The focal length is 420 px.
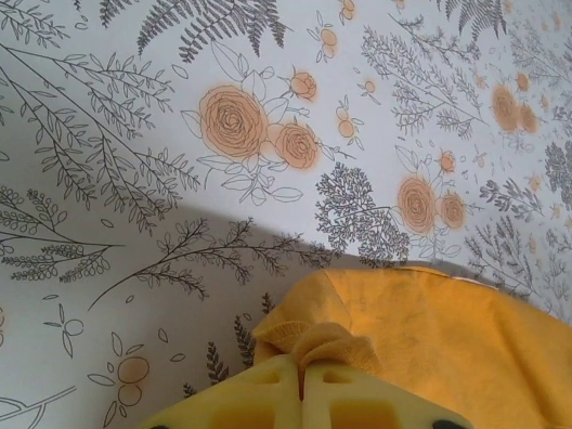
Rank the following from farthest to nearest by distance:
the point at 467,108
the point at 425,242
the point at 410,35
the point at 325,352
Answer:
the point at 467,108, the point at 410,35, the point at 425,242, the point at 325,352

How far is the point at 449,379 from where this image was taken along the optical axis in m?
0.25

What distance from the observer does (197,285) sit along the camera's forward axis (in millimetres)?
199

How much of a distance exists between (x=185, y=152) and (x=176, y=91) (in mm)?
31

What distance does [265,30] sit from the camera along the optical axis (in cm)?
24.6

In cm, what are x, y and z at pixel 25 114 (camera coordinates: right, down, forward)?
(-10.4, -4.0, 17.0)

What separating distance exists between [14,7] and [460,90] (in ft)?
1.03

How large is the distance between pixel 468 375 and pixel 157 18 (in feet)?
0.89

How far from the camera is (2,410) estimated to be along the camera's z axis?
0.494ft

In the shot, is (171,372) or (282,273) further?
(282,273)

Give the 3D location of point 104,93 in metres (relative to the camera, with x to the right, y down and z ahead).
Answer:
(-0.081, -0.054, 0.189)

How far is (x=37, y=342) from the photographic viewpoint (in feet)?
0.52

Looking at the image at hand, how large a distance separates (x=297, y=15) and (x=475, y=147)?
188 mm

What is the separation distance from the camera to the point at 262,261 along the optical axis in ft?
0.72

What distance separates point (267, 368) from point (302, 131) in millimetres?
185

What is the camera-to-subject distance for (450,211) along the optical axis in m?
0.32

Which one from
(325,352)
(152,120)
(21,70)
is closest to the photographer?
(325,352)

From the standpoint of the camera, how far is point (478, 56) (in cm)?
37.8

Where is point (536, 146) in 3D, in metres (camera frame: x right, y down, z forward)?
(0.251, -0.068, 0.416)

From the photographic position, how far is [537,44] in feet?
1.49

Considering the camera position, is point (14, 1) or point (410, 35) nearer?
point (14, 1)

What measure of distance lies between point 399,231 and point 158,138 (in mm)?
166
